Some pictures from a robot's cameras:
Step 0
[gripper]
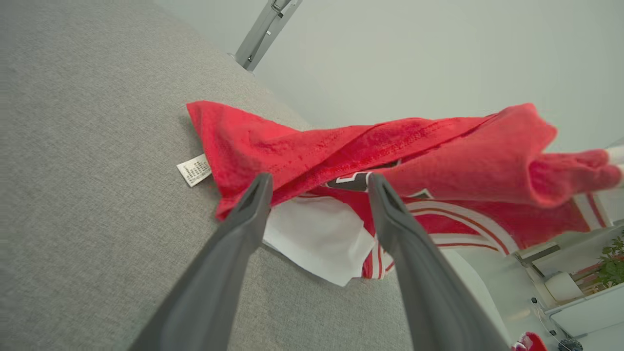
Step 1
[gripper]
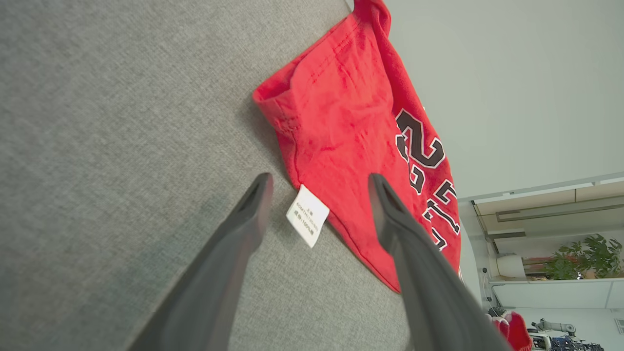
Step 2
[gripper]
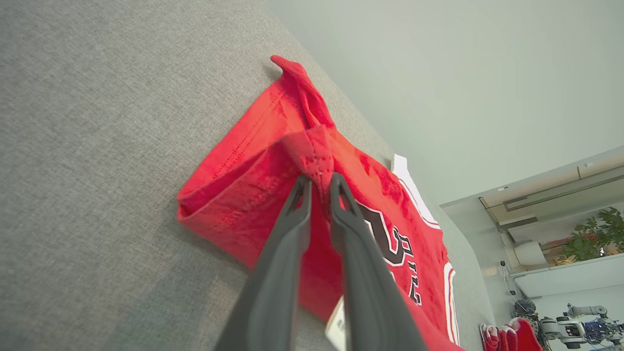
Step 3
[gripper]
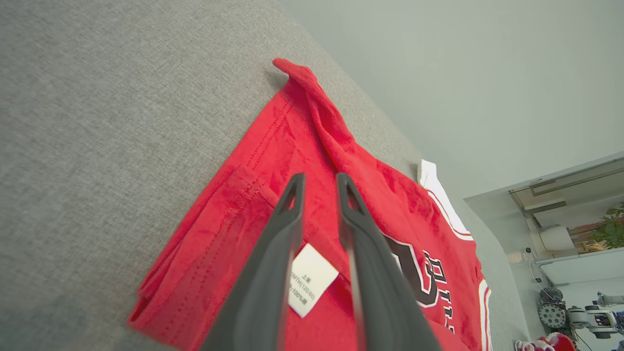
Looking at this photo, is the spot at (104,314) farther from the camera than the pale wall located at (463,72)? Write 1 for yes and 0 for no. 0
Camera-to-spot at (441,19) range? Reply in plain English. That's 49.1 cm.
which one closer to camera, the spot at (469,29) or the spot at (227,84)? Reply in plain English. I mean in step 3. The closer one is the spot at (227,84).
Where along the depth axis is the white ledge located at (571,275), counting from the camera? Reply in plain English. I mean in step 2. The white ledge located at (571,275) sits about 222.1 cm away.
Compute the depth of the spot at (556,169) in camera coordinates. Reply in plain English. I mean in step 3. Depth: 67.8 cm.
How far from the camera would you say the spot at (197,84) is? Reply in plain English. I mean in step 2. 17.7 cm from the camera.
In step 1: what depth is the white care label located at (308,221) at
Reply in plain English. 13.7 cm from the camera.
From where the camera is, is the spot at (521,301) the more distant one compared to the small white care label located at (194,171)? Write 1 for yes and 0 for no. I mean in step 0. 1
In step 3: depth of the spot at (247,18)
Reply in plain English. Roughly 21.6 cm.
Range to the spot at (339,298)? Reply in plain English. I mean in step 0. Close to 25.7 cm.
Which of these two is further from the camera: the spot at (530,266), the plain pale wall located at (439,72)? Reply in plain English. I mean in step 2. The spot at (530,266) is deeper.
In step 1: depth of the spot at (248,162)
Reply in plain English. Looks like 12.9 cm.
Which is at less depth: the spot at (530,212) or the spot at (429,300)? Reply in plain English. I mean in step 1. The spot at (429,300) is closest.
